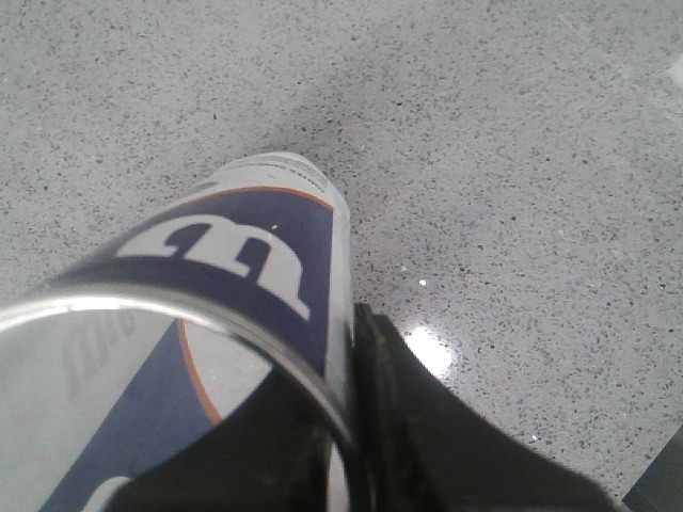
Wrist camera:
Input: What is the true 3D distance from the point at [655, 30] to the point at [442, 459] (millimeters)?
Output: About 364 mm.
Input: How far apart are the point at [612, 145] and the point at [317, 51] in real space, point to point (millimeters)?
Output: About 188 mm.
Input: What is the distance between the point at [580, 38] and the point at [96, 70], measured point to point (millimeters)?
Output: About 296 mm.
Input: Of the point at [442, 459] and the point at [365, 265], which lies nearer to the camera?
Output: The point at [442, 459].
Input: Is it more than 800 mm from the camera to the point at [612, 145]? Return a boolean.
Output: False
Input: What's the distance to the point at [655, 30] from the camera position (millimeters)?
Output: About 335 mm.
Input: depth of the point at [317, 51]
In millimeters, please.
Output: About 320 mm.
